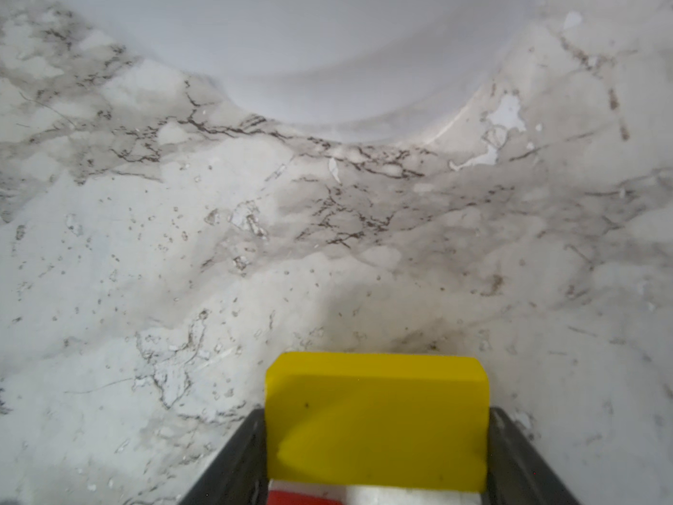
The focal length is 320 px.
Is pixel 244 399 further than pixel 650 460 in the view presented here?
Yes

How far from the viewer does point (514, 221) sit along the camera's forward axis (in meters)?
0.099

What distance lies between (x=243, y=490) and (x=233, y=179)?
9.8 centimetres

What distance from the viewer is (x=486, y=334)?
0.100m

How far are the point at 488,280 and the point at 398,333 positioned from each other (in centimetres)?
3.4

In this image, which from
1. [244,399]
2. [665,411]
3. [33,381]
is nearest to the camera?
[665,411]

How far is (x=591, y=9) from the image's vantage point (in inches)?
3.77

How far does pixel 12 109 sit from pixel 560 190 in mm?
250

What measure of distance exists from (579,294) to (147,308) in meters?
0.159

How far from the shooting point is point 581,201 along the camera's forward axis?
94 mm

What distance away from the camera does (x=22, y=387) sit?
16.0cm

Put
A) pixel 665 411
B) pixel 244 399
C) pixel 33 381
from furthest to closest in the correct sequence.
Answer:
pixel 33 381 → pixel 244 399 → pixel 665 411

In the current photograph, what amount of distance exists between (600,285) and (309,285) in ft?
0.309

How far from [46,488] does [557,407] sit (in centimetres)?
20.3

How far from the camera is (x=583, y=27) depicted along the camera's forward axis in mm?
96

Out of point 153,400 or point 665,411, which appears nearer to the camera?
point 665,411

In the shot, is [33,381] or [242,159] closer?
[242,159]

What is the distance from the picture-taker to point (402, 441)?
85mm

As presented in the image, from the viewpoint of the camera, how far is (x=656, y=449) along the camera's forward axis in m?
0.083

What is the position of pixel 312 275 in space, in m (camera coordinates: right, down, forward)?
(-0.008, 0.008, 0.120)

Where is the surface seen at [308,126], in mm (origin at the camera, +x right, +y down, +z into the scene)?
(-10, -45, 124)

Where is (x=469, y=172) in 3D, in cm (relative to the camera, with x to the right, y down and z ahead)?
(4.5, -2.5, 10.5)

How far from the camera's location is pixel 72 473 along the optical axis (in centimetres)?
14.7
